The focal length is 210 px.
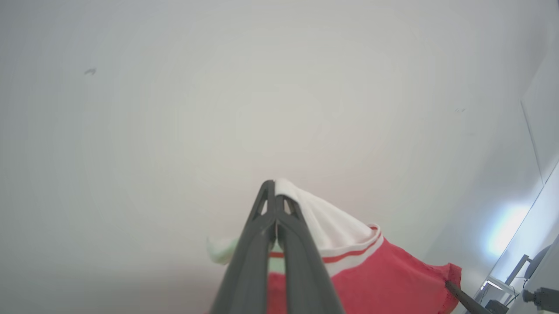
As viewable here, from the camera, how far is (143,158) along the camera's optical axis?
205 mm

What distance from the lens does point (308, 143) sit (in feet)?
0.905

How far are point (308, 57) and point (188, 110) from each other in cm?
14.8

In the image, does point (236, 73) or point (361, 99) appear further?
point (361, 99)

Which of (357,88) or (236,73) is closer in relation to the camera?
(236,73)

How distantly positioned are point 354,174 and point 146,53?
296 mm

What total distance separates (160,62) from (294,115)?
14.8cm

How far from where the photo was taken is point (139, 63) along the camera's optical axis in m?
0.184

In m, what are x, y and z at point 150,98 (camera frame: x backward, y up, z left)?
(-0.194, 0.048, 0.117)

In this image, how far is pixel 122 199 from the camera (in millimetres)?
207

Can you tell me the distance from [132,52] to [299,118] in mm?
179

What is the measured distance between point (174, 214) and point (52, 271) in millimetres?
129

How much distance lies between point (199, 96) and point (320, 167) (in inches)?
6.91

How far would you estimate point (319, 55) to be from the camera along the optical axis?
10.00 inches

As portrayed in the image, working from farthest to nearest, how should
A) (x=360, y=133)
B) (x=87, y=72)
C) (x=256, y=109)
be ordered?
(x=360, y=133)
(x=256, y=109)
(x=87, y=72)

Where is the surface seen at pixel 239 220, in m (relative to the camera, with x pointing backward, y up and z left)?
(-0.264, -0.086, 0.048)

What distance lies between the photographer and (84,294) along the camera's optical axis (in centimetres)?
21.7

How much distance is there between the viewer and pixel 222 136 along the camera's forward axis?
0.229 m

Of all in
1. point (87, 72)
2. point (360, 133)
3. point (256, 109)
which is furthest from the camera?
point (360, 133)

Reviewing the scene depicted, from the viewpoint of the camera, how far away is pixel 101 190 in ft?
0.647

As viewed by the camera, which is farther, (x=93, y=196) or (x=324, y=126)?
(x=324, y=126)

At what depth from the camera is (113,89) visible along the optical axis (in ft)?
0.595

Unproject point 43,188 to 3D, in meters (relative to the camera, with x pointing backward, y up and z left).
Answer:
(-0.179, -0.033, 0.208)
